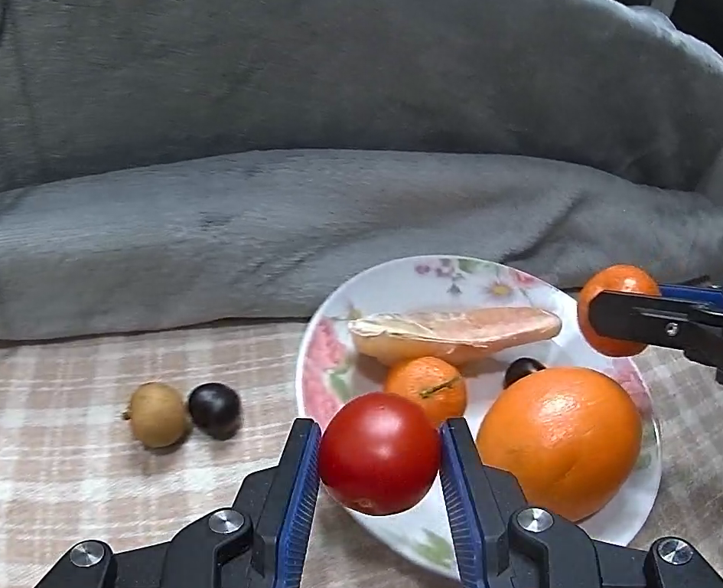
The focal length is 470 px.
Q1. What depth would a depth sensor at the camera report for the floral plate at (434,272)?
A1. 0.258 metres

Q2. Say the depth of the pomelo wedge at (455,330).
A2. 0.216 metres

Q3. Does the grey folded blanket at (252,108) appear closer to the camera than the longan at (157,415) in this picture? (Y/N)
A3. N

Q4. The small mandarin at (426,388) — depth?
A4. 0.193 metres

Q5. which is nearer, the red tomato at (379,454) or pixel (187,254)
A5. the red tomato at (379,454)

Q6. From where this photo was taken, how far away is pixel (41,55)?
A6. 0.164 metres

Q7. Camera-to-pixel (60,497) range?
A7. 0.158 metres

Q8. From the camera's point of view, how much farther is pixel (600,191) than pixel (356,31)?
A8. 0.088 metres

